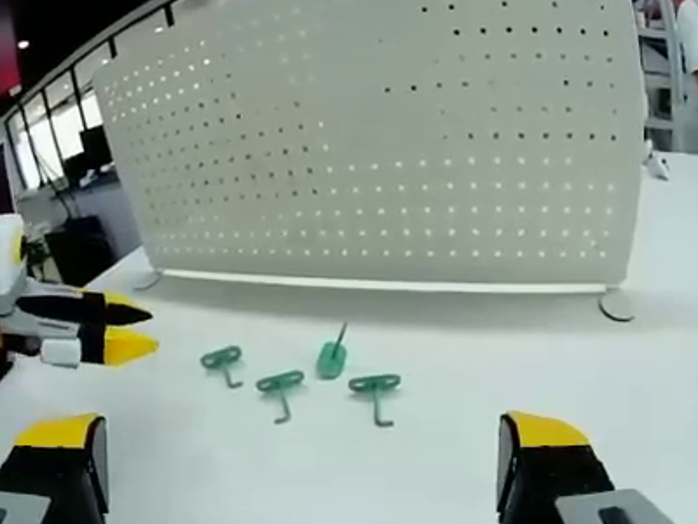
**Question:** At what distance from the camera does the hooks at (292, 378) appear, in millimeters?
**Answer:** 321mm

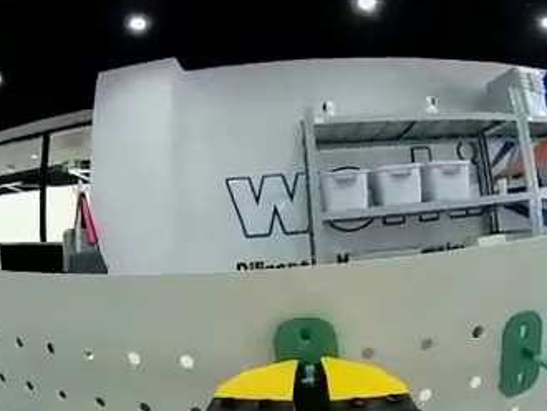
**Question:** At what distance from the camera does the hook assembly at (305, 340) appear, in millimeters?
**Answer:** 131mm

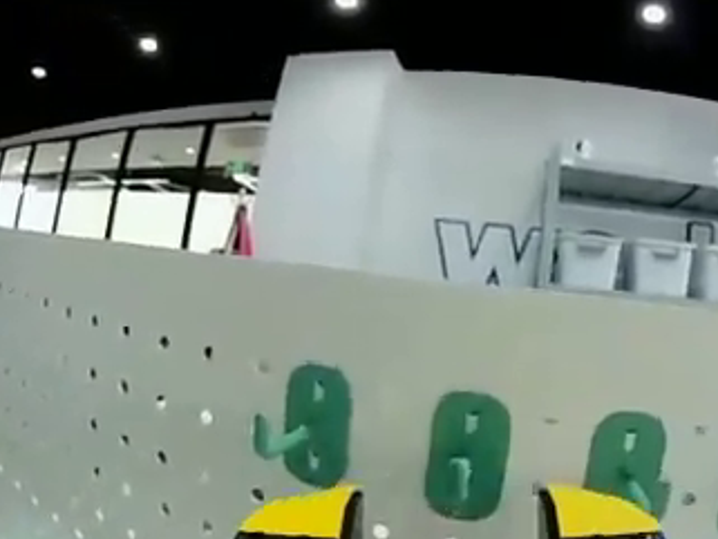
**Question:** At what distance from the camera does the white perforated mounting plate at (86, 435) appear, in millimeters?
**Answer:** 207mm

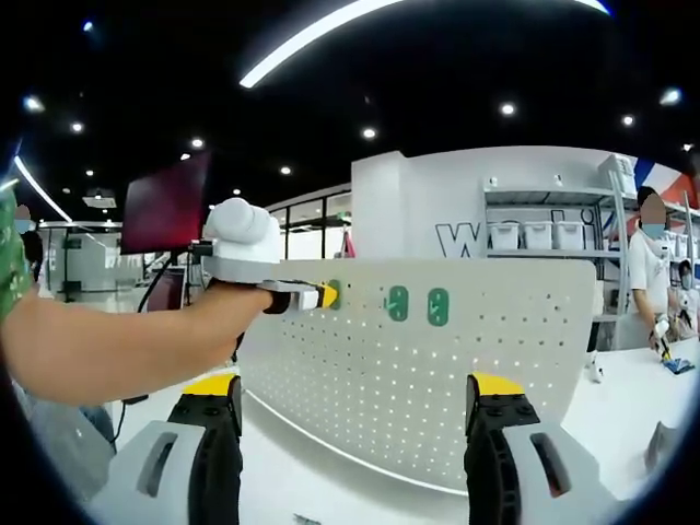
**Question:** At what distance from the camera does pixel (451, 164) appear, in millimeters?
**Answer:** 2427mm

